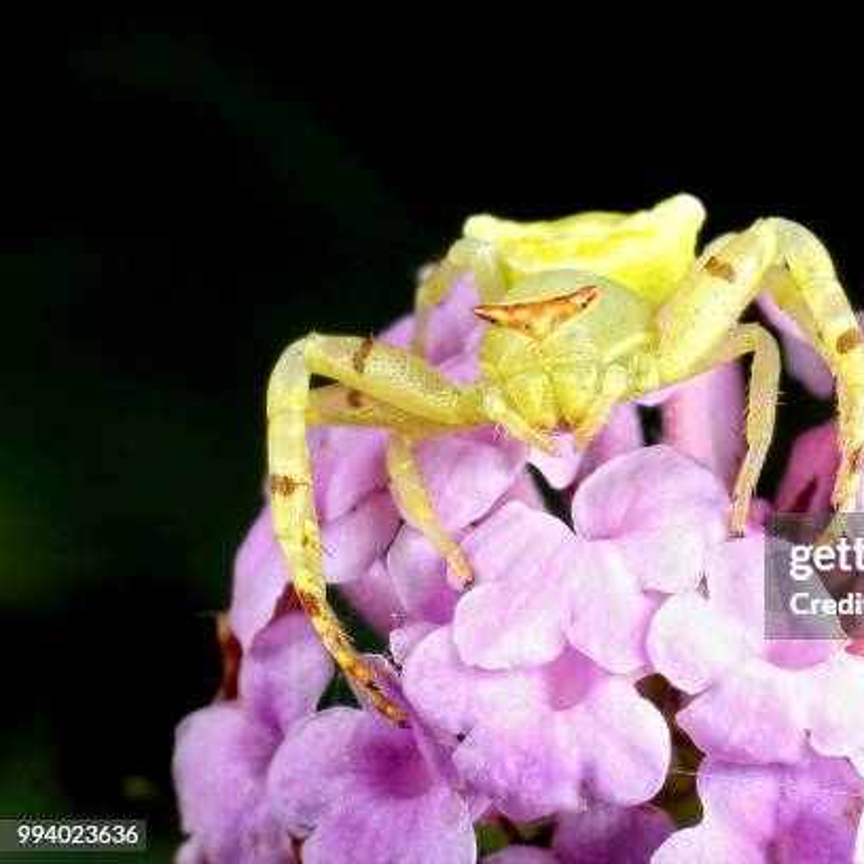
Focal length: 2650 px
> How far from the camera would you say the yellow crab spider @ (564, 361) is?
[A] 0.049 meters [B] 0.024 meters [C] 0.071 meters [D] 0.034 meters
C
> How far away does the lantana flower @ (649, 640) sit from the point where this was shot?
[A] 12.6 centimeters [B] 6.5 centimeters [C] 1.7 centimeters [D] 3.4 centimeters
B
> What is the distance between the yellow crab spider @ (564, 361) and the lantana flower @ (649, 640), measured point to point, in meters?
0.009 meters.
